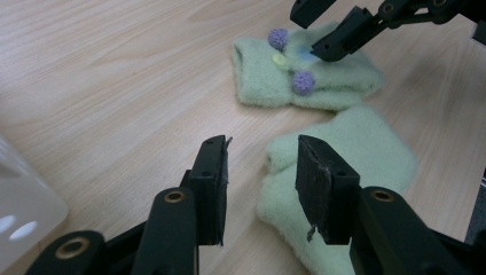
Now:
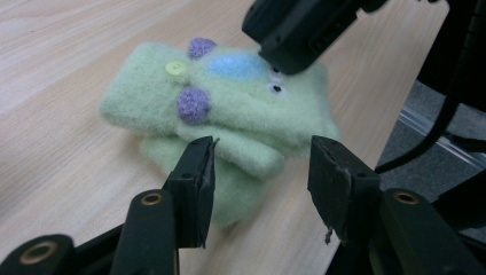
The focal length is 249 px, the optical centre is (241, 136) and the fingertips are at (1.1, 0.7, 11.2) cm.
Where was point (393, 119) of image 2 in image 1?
[478, 180]
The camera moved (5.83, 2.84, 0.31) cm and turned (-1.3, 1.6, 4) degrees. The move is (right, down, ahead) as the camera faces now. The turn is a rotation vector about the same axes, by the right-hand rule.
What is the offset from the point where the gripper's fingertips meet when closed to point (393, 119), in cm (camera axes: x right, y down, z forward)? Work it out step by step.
Match in image 1: (478, 180)
Lens distortion: small
With the camera's turn undone = (478, 180) rotated by (1.3, -1.6, -4) degrees = (467, 157)
Shift in x = 467 - 393 = 74 px
Pixels from centre = 467 - 241 = 226 px
Depth = (focal length * move right - pixels from centre * move ahead) / shift = (249 * 5.83 - 226 * 0.31) / 74 = (1451.67 - 70.06) / 74 = 1381.61 / 74 = 18.7 cm
Right of the camera = (x - centre x) * depth / focal length = (393 - 241) * 18.7 / 249 = 11.4 cm
Down from the camera = (y - centre y) * depth / focal length = (119 - 136) * 18.7 / 249 = -1.3 cm
From the fingertips = (right, down, depth) - fingertips = (11.4, -1.3, 18.7) - (1.1, 0.7, 11.2) = (10.3, -2.0, 7.5) cm
Between the fingers? no
